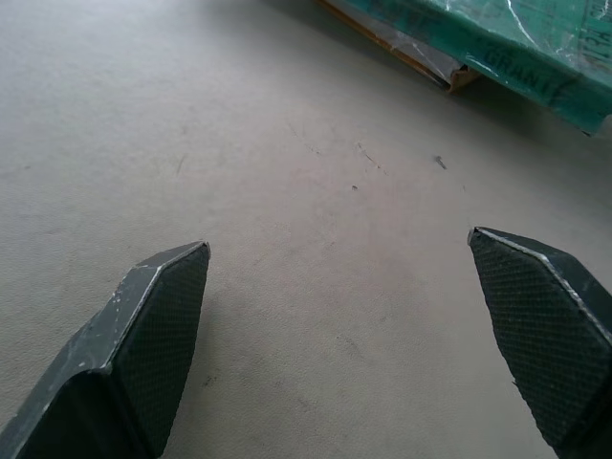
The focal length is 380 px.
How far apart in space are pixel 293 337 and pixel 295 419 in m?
0.022

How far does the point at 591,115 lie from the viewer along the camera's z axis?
0.622 ft

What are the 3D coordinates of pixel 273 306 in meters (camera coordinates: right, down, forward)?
(-0.010, 0.022, 0.111)

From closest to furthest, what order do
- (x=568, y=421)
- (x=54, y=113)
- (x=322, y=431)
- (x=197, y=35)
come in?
(x=568, y=421)
(x=322, y=431)
(x=54, y=113)
(x=197, y=35)

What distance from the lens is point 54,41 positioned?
154 millimetres

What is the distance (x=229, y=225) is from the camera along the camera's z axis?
0.405ft

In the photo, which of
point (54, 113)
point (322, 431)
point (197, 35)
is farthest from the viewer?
point (197, 35)

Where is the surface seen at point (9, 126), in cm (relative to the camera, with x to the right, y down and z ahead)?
(-9.8, -3.4, 12.2)

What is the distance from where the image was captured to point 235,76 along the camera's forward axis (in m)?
0.174

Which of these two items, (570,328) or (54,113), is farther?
(54,113)

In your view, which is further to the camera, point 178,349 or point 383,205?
point 383,205

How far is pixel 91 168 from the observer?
12.1 centimetres

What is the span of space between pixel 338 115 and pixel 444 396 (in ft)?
0.423

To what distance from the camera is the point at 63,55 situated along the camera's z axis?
0.494 feet

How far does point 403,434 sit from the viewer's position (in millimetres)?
98

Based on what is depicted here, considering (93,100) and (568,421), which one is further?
(93,100)

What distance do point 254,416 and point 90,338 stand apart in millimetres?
47

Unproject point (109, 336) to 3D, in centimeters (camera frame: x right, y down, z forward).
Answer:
(-3.2, 1.7, 6.1)

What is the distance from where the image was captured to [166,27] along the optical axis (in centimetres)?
18.6

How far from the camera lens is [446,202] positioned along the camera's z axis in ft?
0.531

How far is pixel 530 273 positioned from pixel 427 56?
0.192 meters

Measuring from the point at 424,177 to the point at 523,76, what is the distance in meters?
0.085

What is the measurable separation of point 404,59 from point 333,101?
0.276 ft
